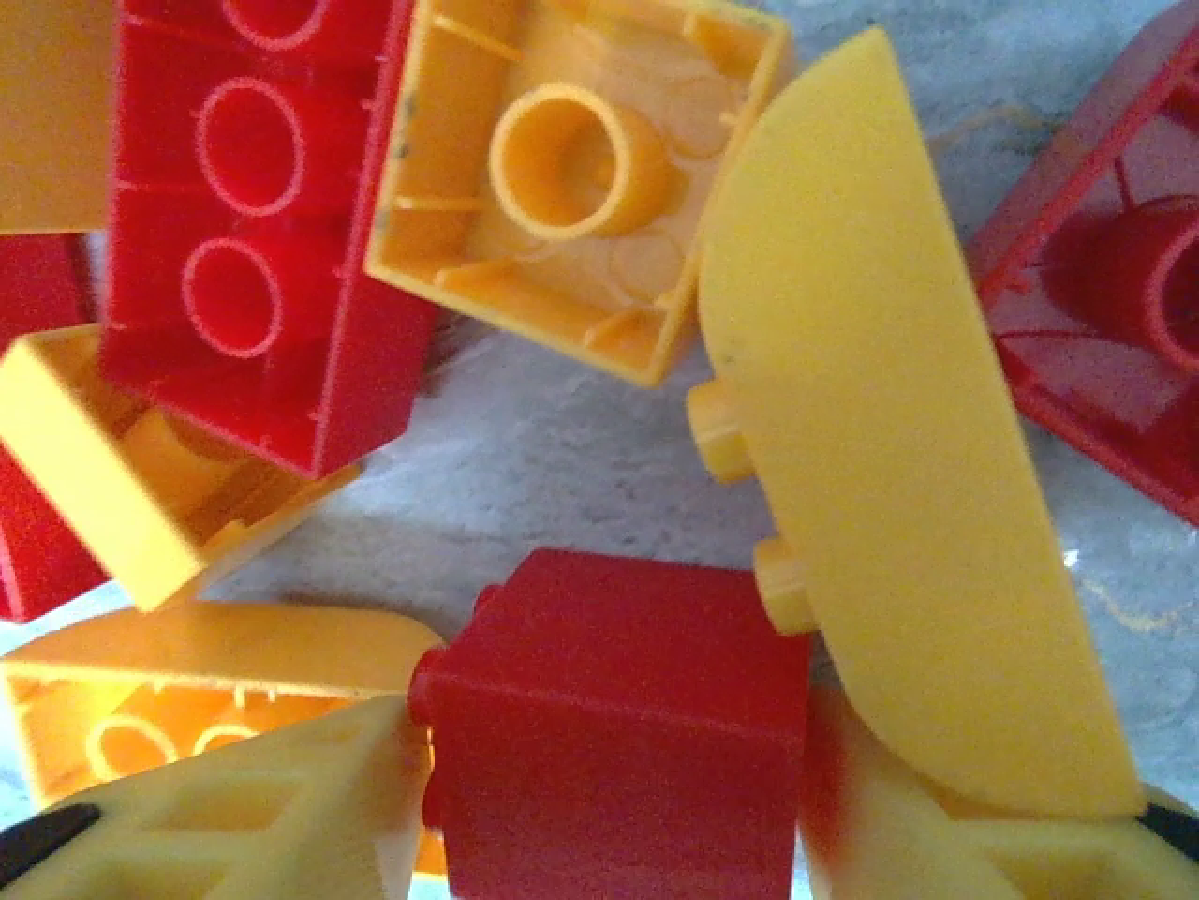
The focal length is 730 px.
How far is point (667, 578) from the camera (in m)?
0.094
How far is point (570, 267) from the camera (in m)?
0.081
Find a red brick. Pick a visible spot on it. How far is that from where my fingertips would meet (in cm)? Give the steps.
Where the fingertips would meet: at (610, 728), depth: about 9.3 cm
Red brick: at (600, 694), depth: about 7.2 cm
Forward = object depth - fingertip depth = 7.2 - 9.3 = -2.1 cm
Right of the fingertips: about -0.1 cm
Down from the fingertips: about -1.1 cm
Straight-line distance = sqrt(forward^2 + right^2 + down^2) = sqrt((-2.1)^2 + (-0.1)^2 + (-1.1)^2) = 2.4 cm
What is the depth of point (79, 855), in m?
0.057
